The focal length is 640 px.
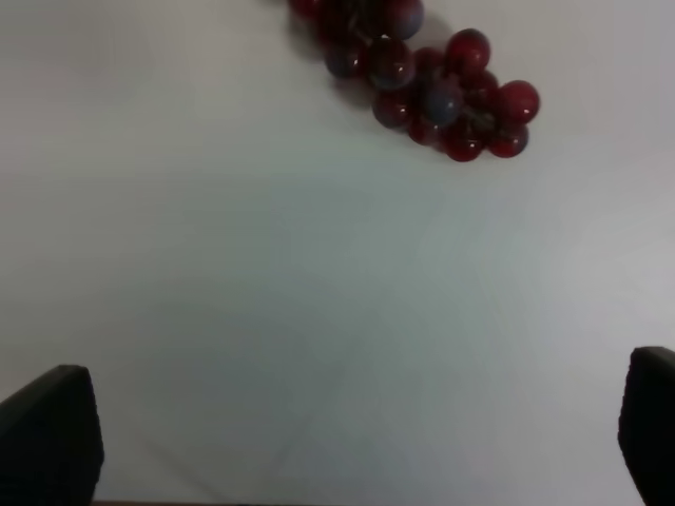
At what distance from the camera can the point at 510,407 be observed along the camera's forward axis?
0.324m

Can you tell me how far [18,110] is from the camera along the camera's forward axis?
0.265 meters

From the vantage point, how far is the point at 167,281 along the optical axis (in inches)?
11.40

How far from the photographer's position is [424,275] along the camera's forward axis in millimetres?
301

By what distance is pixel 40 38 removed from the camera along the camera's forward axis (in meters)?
0.260

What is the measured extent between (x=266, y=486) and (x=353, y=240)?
13.2 centimetres

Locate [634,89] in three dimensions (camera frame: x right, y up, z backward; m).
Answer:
(0.131, 0.074, -0.289)

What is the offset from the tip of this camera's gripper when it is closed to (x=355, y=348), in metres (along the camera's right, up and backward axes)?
(0.004, -0.017, -0.187)

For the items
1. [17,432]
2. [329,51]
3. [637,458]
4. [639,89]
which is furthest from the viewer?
[639,89]

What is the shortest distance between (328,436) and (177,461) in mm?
73

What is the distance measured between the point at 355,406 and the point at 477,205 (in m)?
0.114

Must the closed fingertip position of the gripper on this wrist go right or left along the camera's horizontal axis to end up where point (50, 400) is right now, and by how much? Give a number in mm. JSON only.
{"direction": "left", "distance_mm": 50}

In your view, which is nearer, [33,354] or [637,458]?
[637,458]

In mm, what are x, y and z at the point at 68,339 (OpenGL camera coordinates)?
(-122, -38, -291)

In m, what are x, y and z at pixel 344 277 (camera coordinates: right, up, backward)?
(0.002, -0.011, -0.298)

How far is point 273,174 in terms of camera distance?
11.13 inches

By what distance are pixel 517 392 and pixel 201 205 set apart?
7.03 inches

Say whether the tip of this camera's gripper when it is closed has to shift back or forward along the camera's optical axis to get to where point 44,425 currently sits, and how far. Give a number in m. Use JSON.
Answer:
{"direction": "back", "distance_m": 0.019}

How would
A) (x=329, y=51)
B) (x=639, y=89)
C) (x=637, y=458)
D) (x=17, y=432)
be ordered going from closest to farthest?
(x=17, y=432) < (x=637, y=458) < (x=329, y=51) < (x=639, y=89)

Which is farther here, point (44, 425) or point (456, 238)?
point (456, 238)

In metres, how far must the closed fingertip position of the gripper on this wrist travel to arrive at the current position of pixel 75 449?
0.050

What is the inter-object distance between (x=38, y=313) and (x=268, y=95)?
0.140 metres

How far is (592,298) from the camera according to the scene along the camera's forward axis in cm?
31.3

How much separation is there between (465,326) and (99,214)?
17.5 centimetres

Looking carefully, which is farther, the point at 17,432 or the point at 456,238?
the point at 456,238

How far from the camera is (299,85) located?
275mm

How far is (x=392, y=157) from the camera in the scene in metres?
0.286
